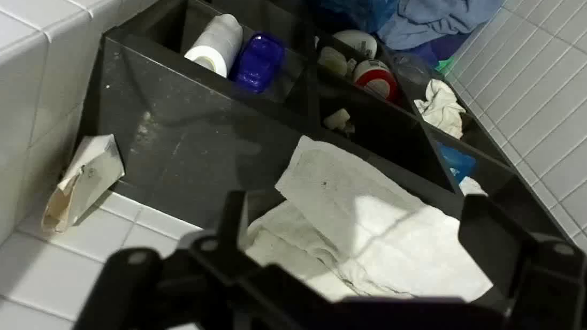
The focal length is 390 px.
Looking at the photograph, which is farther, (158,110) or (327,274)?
(327,274)

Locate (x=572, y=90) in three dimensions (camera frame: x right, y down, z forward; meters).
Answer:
(0.570, -0.153, 0.819)

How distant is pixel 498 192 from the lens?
85.3cm

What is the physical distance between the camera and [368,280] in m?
0.60

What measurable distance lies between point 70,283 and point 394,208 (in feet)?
1.29

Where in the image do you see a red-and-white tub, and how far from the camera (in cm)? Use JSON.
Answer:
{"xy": [378, 80], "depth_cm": 91.8}

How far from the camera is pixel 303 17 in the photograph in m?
1.02

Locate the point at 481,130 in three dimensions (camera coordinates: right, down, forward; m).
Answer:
(0.471, -0.086, 0.997)

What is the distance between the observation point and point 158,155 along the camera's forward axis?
19.30 inches

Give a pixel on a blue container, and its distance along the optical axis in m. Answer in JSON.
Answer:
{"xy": [259, 61], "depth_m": 0.710}

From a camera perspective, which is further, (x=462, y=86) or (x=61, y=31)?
(x=462, y=86)

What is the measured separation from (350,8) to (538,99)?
532 millimetres

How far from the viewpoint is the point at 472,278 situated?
586mm

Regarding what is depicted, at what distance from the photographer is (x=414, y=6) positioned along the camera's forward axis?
1172 mm

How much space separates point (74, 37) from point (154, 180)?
20.9 cm

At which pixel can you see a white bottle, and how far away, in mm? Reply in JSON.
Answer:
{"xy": [218, 46], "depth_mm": 556}

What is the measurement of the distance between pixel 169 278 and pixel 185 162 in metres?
0.40

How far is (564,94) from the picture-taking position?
0.83 m

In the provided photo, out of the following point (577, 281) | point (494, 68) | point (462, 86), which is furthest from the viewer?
point (462, 86)

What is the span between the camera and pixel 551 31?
941mm
